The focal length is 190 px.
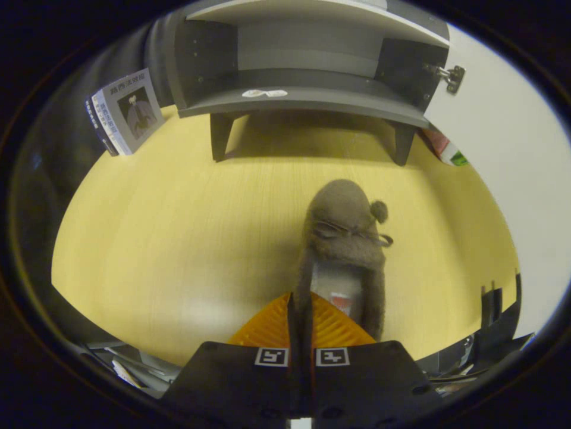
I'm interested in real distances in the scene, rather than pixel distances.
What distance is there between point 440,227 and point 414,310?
5.93 inches

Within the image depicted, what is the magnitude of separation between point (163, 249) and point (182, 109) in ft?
0.701

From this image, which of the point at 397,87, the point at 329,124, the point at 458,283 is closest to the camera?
the point at 458,283

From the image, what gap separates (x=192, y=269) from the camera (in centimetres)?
20.5

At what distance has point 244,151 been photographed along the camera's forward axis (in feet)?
1.028

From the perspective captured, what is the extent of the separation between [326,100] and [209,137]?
260 millimetres

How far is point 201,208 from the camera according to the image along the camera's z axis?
0.252 m

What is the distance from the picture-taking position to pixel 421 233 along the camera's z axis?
22.2 centimetres

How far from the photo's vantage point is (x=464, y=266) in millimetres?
187

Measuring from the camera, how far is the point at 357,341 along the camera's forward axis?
2.99 inches

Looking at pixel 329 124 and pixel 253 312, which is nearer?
pixel 253 312

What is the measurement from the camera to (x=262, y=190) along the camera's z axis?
0.265m

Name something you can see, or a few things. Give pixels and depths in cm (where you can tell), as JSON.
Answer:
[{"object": "counter", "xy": [168, 238], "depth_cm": 22.7}, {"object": "brown shoe", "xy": [344, 238]}, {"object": "open cabinet", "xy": [299, 98], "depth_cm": 18.9}]

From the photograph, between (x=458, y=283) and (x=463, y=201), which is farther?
(x=463, y=201)

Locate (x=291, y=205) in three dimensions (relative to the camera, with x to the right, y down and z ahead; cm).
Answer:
(0.7, -1.3, 24.9)

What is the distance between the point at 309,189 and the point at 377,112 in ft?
0.495

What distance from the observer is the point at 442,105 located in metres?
0.150

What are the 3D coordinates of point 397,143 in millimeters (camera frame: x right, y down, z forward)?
(185, -140, 269)
